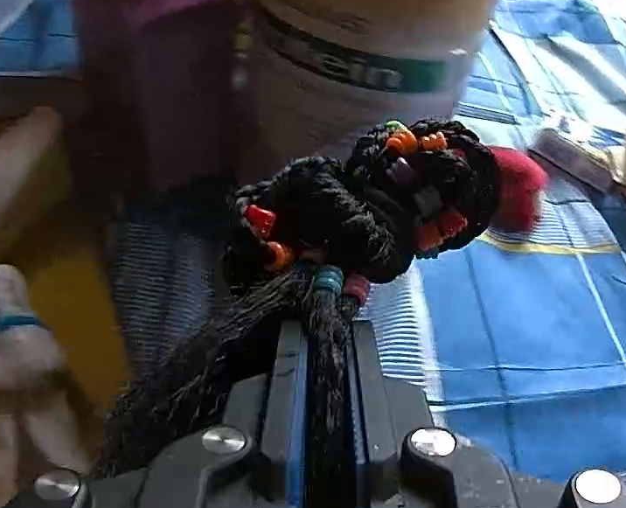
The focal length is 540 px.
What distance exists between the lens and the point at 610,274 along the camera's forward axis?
0.325 meters

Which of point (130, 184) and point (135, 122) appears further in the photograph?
point (130, 184)

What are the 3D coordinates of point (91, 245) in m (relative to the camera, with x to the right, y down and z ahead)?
(-0.121, -0.003, 0.276)

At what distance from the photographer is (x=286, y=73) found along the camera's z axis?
0.787ft

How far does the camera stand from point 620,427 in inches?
9.75

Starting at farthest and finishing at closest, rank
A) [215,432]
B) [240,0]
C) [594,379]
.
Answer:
[594,379]
[240,0]
[215,432]

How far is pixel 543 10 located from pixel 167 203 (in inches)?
20.25

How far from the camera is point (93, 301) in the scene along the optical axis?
256 millimetres

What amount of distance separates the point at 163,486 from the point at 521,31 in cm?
61.0

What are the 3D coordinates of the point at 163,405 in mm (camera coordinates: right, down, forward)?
(-33, 34, 113)

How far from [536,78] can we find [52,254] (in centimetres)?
45.4

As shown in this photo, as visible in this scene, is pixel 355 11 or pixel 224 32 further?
pixel 224 32

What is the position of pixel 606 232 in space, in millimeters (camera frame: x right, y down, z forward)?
(215, -11, 353)

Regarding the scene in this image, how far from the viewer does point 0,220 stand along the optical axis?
0.795 feet

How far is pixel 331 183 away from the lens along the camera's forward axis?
13.3 centimetres

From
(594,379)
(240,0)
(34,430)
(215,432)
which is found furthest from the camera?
(594,379)

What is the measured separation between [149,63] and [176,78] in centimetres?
2.0

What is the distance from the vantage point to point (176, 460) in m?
0.073

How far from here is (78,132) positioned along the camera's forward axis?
1.081 feet

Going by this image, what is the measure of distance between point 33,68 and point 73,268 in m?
0.211

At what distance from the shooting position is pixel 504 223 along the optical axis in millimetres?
336

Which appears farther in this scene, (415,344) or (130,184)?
(130,184)

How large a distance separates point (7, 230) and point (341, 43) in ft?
0.637
